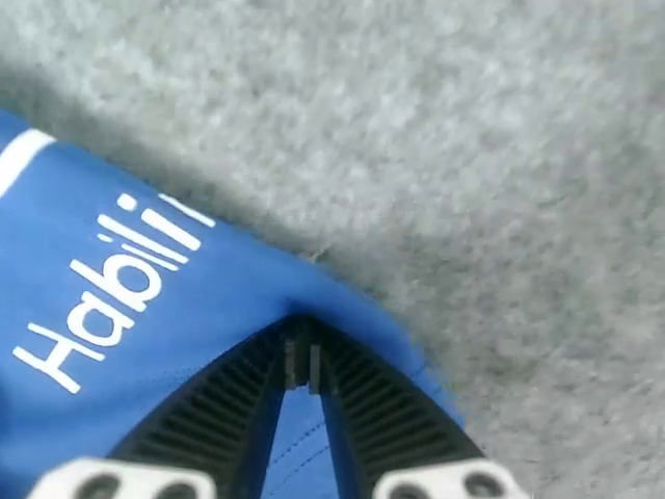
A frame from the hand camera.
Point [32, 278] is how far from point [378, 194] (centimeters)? 8.6 centimeters
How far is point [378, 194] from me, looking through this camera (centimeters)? 10.4 centimeters
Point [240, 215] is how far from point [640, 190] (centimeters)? 8.9 centimeters
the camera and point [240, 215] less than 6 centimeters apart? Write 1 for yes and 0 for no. 0
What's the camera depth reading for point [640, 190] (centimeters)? 10.3 centimeters
